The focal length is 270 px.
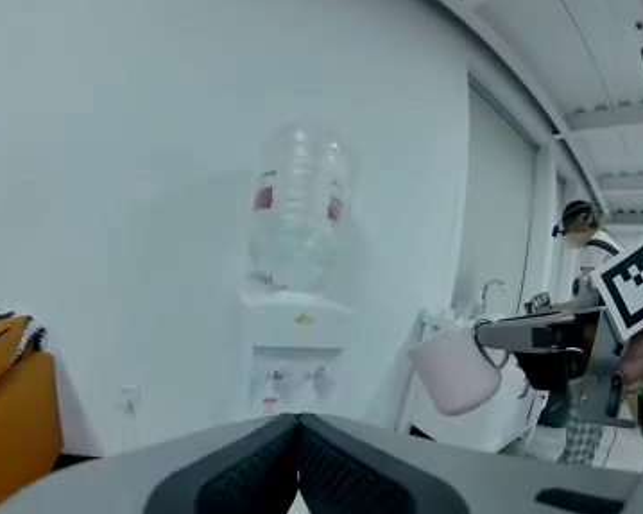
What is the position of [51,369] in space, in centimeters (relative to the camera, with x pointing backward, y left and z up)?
(-59.3, 89.0, -35.7)

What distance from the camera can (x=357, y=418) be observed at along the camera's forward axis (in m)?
1.203

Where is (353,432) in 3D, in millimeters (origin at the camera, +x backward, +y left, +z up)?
(-87, -13, -64)

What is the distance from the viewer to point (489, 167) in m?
1.930

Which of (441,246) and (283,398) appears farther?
(441,246)

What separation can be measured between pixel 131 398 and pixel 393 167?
1450mm

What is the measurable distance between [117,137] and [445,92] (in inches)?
66.21

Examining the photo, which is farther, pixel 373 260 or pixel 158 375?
pixel 373 260

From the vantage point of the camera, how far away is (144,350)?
0.767m

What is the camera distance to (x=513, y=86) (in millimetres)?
1929

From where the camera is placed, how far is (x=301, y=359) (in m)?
0.641

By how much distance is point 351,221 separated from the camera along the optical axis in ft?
3.739

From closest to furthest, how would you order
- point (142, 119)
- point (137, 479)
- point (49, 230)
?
point (137, 479) → point (49, 230) → point (142, 119)

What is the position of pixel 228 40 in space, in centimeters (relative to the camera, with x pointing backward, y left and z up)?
(-88.0, 34.0, 85.9)

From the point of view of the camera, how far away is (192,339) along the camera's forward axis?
845 millimetres

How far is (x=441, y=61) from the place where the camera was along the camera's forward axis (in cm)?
145.2

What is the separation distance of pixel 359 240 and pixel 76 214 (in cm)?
106.0

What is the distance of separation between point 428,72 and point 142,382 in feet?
6.733

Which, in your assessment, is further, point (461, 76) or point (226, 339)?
point (461, 76)

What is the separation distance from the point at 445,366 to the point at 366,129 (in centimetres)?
114.4

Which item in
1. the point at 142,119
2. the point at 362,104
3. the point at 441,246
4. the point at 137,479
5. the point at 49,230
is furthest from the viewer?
the point at 441,246

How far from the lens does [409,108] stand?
4.281 ft

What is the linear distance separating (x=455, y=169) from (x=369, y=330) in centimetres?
104.9
